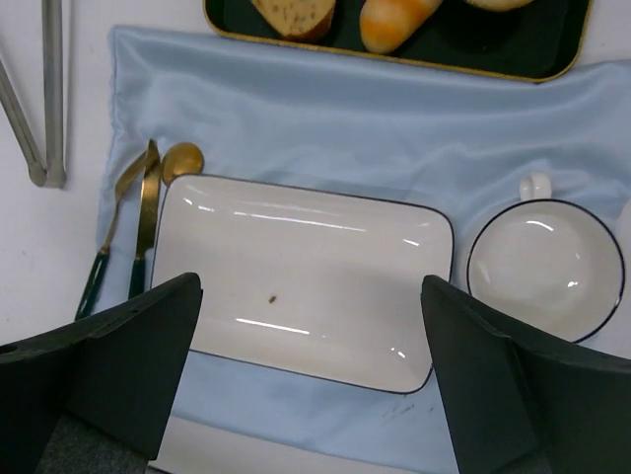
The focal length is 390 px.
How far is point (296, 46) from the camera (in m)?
0.329
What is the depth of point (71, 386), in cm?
7.5
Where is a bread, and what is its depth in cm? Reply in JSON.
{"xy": [301, 20], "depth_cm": 32.1}
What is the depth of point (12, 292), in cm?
40.0
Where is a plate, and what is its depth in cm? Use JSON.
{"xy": [312, 276], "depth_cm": 34.0}
